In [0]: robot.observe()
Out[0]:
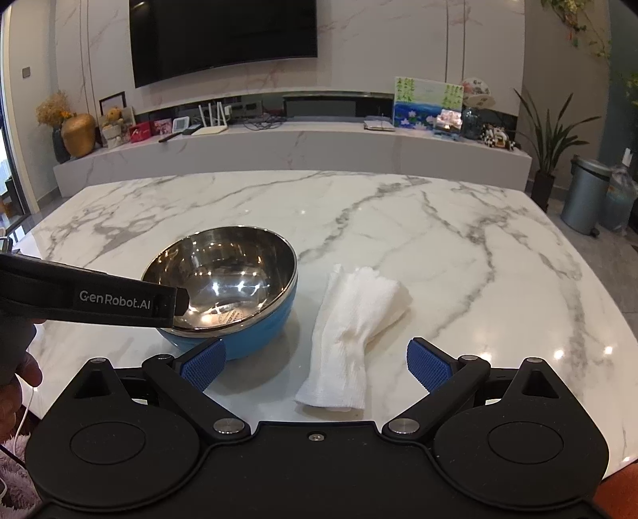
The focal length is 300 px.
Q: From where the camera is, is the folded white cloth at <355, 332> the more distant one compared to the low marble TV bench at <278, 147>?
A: Nope.
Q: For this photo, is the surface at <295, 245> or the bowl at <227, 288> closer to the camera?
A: The bowl at <227, 288>.
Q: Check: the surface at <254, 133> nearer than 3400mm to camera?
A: Yep.
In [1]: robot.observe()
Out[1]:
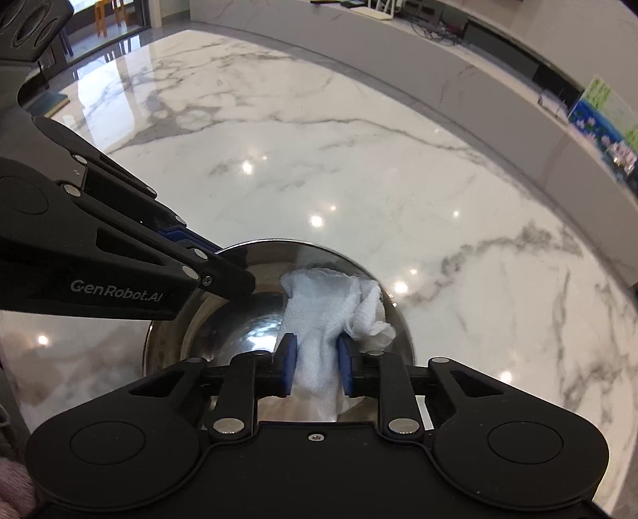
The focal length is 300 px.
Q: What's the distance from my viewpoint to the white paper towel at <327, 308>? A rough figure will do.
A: 132mm.
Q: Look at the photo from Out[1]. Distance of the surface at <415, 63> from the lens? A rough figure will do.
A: 1017mm.
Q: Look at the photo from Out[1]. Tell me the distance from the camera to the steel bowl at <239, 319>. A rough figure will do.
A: 161mm.
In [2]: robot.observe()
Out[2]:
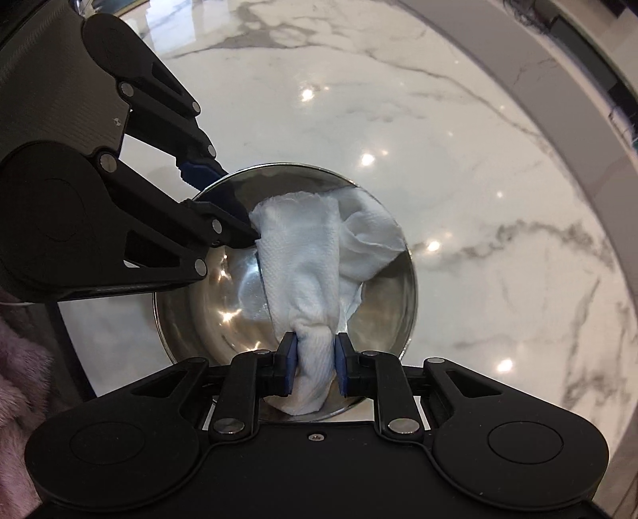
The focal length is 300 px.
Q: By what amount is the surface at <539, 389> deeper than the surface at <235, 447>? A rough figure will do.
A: 158mm.
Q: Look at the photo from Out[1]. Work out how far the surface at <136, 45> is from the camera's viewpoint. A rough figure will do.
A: 1537mm.
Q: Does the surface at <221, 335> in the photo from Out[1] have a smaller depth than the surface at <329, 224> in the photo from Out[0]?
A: Yep.
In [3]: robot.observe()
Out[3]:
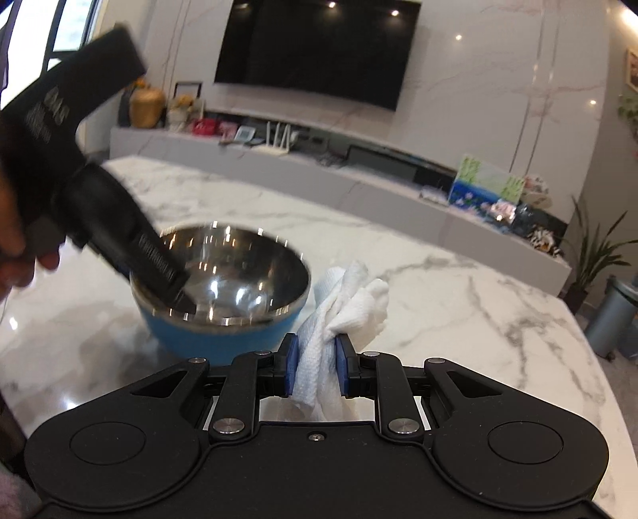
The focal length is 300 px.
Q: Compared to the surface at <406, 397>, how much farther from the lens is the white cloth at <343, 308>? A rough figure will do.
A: 74mm.
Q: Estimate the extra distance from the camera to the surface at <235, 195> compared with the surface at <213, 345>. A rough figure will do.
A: 383mm.
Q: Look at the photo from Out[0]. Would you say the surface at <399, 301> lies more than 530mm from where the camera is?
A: Nope.
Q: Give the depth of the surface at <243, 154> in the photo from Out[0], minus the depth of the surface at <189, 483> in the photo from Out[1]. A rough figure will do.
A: 1428mm.
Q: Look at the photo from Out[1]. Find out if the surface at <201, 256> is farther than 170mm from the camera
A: Nope.
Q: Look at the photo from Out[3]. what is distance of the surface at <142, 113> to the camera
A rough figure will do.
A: 1769mm.
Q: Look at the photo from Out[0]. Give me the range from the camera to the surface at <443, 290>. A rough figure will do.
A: 297mm.
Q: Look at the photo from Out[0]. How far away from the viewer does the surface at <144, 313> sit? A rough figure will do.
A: 113mm.
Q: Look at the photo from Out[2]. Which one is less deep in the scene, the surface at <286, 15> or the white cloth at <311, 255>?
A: The white cloth at <311, 255>.
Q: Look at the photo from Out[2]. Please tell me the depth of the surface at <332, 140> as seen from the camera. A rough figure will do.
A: 240mm.
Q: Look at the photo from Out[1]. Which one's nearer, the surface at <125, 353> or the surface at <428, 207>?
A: The surface at <125, 353>.
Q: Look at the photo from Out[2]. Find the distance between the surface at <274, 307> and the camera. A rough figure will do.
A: 142mm.
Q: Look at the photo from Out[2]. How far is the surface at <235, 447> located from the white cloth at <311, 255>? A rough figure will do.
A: 97mm.
